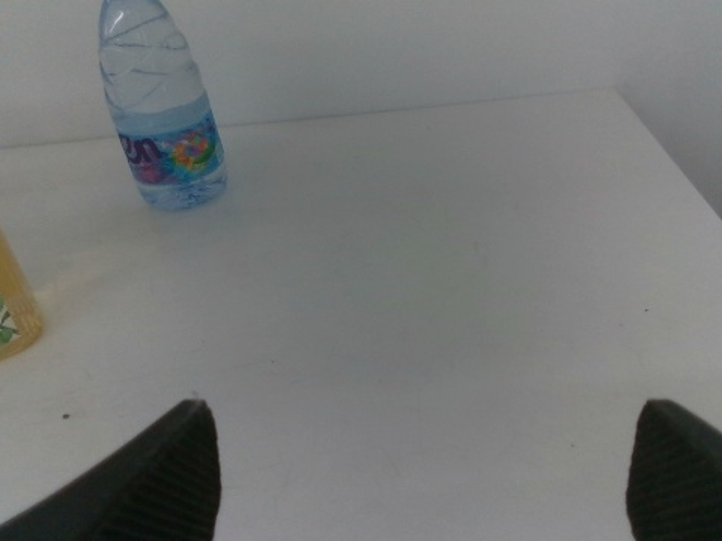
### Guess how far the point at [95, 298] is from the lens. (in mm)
I'd estimate 419 mm.

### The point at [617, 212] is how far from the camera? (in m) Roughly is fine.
Estimated at 0.44 m.

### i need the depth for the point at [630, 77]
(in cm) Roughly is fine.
Approximately 60 cm.

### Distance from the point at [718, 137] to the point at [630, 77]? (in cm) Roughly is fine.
Looks like 11 cm.

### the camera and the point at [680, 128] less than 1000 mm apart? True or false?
true

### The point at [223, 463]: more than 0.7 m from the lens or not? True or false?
false

